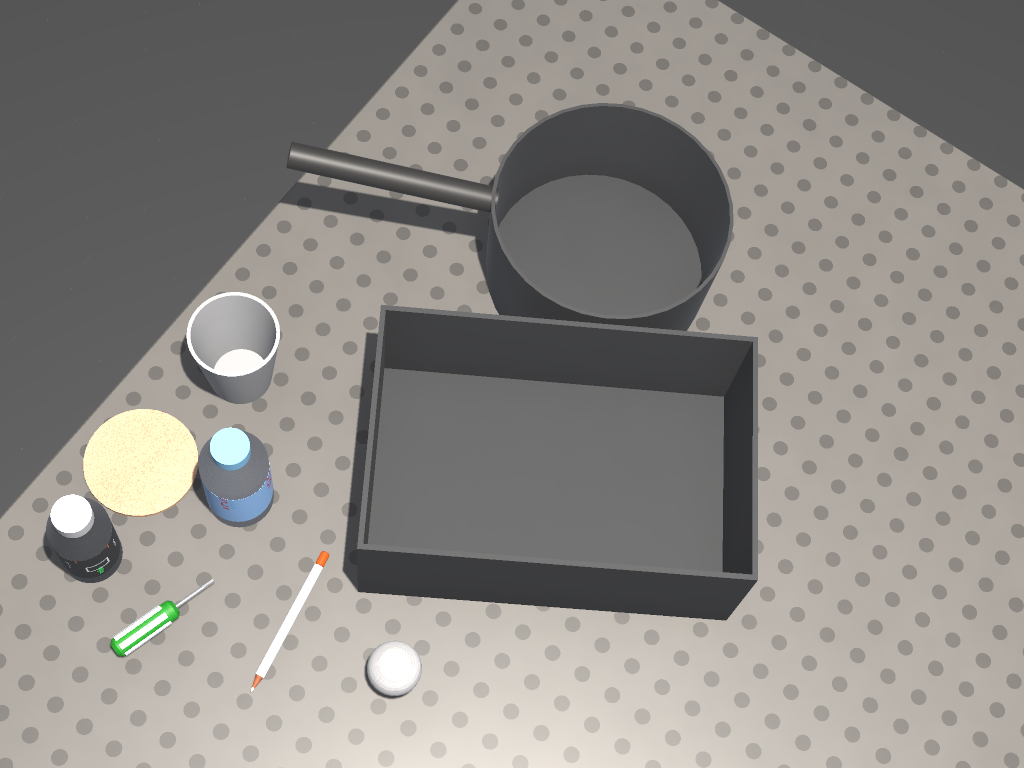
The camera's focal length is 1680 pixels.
Between the ball at column 394, row 668 and the pot at column 583, row 215, the lens is nearest to the ball.
The range from the camera to the pen at column 290, row 618 is 133 cm.
The Euclidean distance from the coaster at column 141, row 463 to the pot at column 583, row 215 measures 44 cm.
Looking at the spot at column 325, row 130 and the spot at column 496, row 369, what sits nearer the lens is the spot at column 496, row 369.
